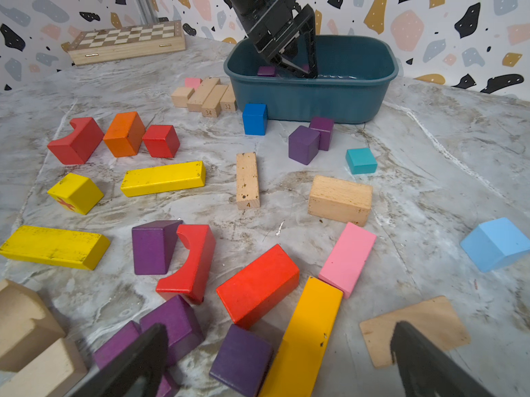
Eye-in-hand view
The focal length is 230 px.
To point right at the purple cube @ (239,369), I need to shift 1.0 inches to the left and 2.4 inches down.
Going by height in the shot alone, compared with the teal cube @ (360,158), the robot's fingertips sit lower.
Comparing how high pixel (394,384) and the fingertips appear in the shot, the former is lower.
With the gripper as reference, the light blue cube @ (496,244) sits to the right.
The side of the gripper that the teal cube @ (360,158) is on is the right.
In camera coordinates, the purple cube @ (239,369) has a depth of 5.6 inches.
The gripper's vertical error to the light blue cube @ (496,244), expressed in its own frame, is 0.9 inches down.
